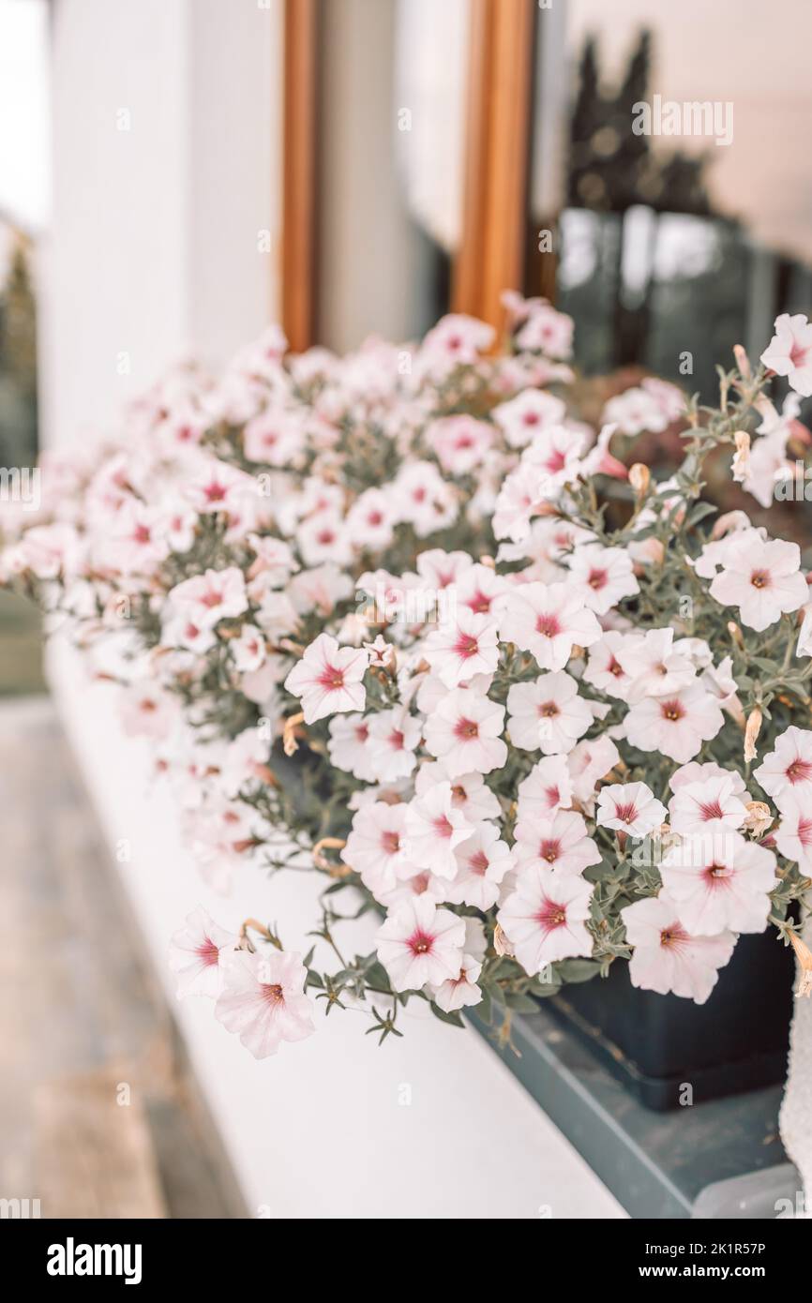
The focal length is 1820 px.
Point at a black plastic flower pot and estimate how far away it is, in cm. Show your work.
Location: (691, 1029)
Edge pixels: (584, 1040), (790, 1016)
Apparent size = sqrt((790 - 584)**2 + (1040 - 1016)**2) = 207 px
Actual size ~ 11.9 cm
Distance = focal length * actual size / apparent size = 1820 * 11.9 / 207 = 104.6 cm
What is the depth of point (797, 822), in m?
0.857
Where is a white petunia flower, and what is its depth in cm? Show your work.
Location: (672, 951)
Edge pixels: (621, 909), (714, 985)
Apparent size = sqrt((714 - 621)**2 + (985 - 909)**2) = 120 px
Actual size ~ 5.8 cm
Distance = focal length * actual size / apparent size = 1820 * 5.8 / 120 = 88.0 cm
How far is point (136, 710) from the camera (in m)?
1.269
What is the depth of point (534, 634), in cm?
93.4
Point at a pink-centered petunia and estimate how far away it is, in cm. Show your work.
Location: (720, 882)
Edge pixels: (662, 862), (769, 901)
Apparent size = sqrt((769 - 662)**2 + (901 - 862)**2) = 114 px
Actual size ~ 5.2 cm
Distance = focal length * actual size / apparent size = 1820 * 5.2 / 114 = 83.0 cm
